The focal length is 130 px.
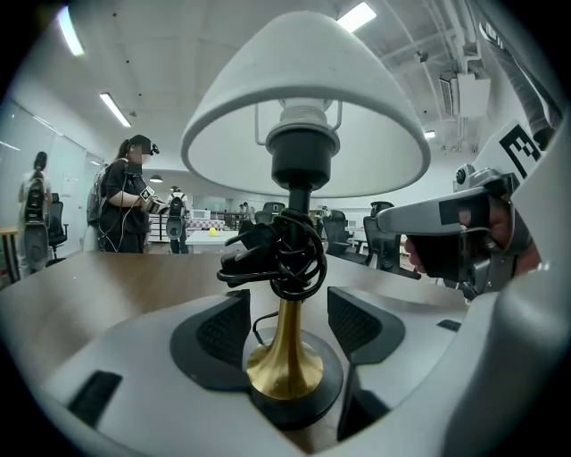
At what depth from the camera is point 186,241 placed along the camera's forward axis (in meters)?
0.757

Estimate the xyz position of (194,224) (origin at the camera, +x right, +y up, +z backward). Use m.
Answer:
(-2.025, 0.043, -2.609)

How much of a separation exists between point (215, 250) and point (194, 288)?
2.075ft

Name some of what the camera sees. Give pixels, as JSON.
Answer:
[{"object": "black cord", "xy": [284, 253]}, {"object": "brass stem", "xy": [286, 344]}]

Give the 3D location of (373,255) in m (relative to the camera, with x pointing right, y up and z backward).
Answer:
(0.869, -0.297, -1.215)

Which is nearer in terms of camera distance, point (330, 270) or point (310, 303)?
point (310, 303)

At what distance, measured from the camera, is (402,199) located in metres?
3.362

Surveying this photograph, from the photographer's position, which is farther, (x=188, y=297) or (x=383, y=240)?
(x=383, y=240)

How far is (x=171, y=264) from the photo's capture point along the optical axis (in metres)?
0.413

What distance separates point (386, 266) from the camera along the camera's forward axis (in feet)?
3.584

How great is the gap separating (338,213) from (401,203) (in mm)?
3093

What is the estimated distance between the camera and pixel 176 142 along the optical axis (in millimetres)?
2861

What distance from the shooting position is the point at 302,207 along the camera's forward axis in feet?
0.249

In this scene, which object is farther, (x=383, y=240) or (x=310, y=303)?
(x=383, y=240)

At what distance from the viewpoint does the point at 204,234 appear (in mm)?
1077

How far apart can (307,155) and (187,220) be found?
3.308 metres

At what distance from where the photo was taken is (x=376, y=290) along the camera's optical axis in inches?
12.92

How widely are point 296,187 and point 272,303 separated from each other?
299mm
